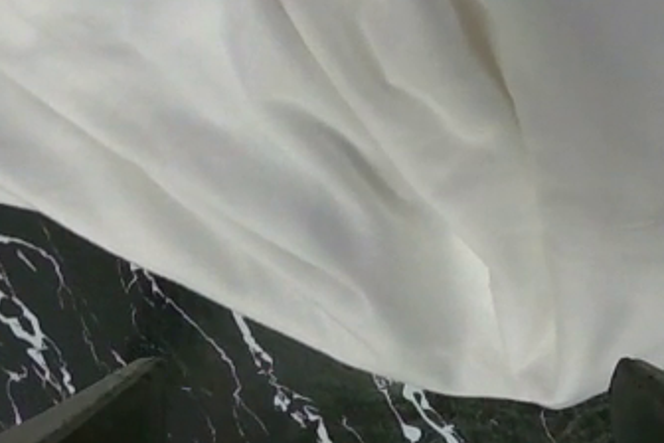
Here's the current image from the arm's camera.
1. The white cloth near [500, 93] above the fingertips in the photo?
yes
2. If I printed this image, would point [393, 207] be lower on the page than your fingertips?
no
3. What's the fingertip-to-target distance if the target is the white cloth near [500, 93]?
8.6 centimetres
